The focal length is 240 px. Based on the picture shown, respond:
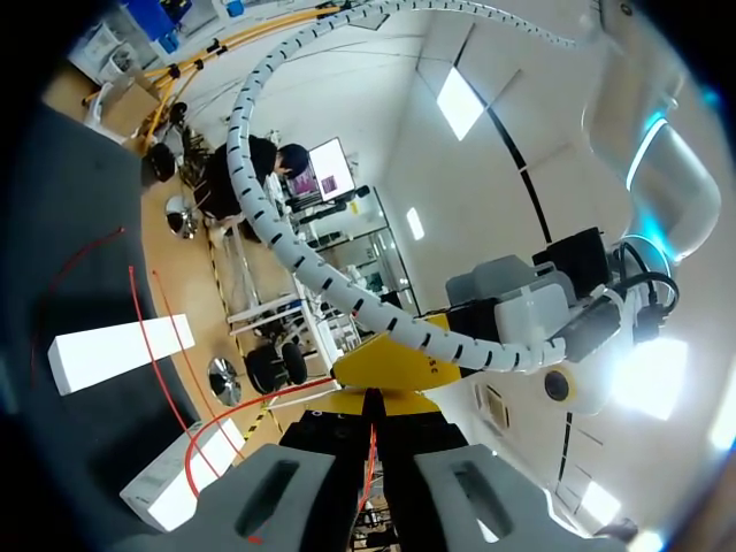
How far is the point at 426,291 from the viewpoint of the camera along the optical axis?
17.446ft

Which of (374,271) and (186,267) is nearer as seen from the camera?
(186,267)

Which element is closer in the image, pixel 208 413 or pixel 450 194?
pixel 208 413

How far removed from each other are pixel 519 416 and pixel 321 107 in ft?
16.174

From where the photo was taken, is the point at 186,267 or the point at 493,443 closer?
the point at 186,267

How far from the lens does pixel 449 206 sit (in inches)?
120.18

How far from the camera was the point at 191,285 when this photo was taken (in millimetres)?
1432

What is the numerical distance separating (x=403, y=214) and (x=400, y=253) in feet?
2.826

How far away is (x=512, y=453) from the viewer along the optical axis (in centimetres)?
293.7

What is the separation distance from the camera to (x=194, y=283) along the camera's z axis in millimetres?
1481

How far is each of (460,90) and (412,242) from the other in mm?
3656

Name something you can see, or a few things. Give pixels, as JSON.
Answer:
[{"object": "ribbed white cable conduit", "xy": [276, 219]}]

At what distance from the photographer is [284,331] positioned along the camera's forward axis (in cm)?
281.8

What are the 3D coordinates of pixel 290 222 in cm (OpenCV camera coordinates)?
(-68.8, -48.4, 187.4)

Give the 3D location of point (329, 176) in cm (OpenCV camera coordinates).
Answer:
(-44.0, -103.5, 221.3)

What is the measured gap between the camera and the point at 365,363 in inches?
3.62

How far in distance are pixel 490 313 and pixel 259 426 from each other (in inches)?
84.17

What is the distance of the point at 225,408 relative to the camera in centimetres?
129.8
